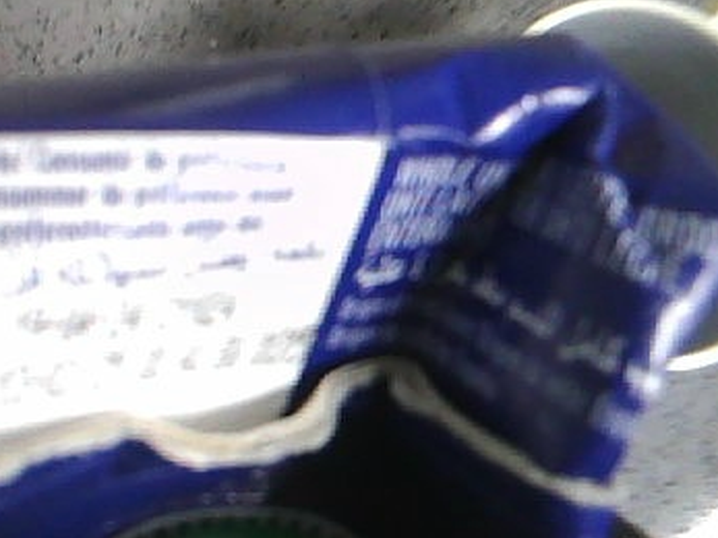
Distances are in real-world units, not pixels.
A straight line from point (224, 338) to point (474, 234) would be 0.8 in long.
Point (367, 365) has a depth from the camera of 3.2 in.
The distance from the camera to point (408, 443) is 3.3 in.
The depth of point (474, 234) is 3.0 in.
